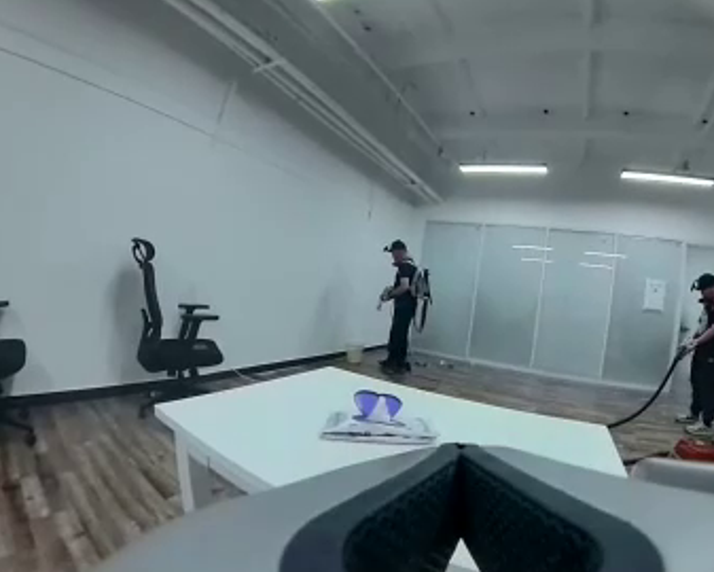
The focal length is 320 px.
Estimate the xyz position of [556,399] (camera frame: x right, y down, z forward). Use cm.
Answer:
(214.5, 129.0, 294.4)

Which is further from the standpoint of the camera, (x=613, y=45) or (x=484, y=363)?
(x=484, y=363)

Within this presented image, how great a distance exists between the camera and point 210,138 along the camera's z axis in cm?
266.4

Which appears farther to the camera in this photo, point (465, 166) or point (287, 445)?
point (465, 166)

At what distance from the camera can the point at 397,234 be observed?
5.134m

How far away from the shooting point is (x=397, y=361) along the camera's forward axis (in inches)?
149.33

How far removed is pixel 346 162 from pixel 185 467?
3.961 m

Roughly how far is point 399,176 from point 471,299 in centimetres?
221.3

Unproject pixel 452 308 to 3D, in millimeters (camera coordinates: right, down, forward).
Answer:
(1528, 364, 5021)

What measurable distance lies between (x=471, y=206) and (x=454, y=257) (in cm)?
92.0

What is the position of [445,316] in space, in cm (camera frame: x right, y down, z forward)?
(143.3, 50.7, 506.8)

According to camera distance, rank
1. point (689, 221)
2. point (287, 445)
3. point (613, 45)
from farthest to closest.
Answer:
point (689, 221), point (613, 45), point (287, 445)

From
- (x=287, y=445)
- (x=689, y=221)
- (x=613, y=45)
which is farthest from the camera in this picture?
(x=689, y=221)

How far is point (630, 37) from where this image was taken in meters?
1.792

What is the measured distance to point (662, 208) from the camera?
323.0 centimetres

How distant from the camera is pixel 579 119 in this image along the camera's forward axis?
124.73 inches

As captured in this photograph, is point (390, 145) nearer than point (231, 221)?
No

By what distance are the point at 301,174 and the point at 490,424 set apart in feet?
11.089

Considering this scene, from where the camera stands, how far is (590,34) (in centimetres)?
201.6

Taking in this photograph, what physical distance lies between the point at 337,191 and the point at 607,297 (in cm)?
402.2

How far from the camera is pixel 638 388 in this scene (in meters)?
3.222

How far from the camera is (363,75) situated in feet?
10.678

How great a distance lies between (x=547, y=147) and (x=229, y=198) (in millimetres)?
4261
